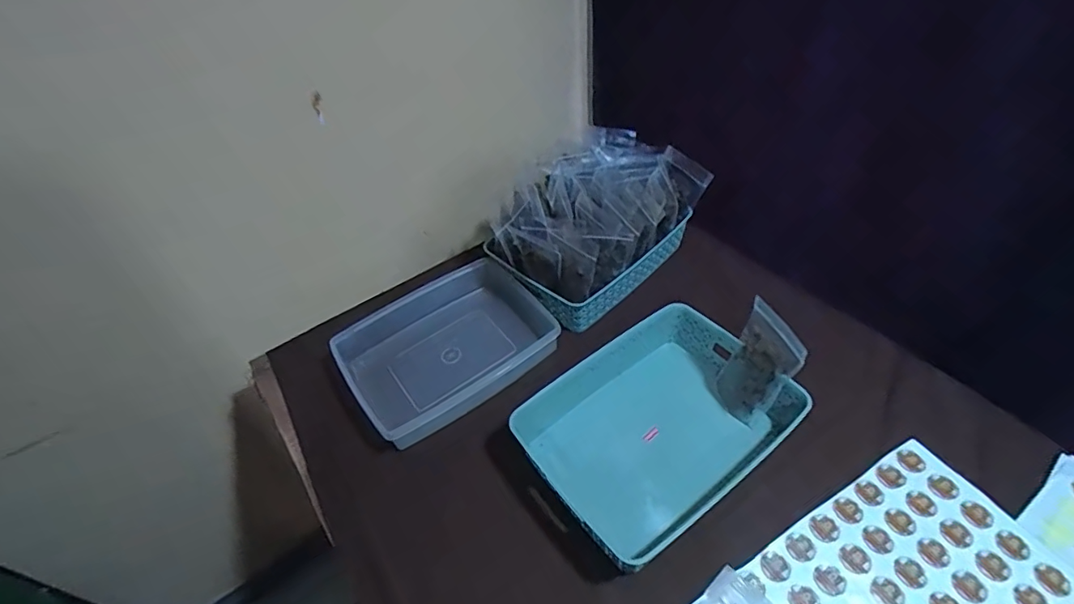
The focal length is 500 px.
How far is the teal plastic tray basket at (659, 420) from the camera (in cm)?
65.1
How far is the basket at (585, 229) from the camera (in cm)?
86.1
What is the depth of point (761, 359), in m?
0.635
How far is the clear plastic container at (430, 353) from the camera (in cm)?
78.0
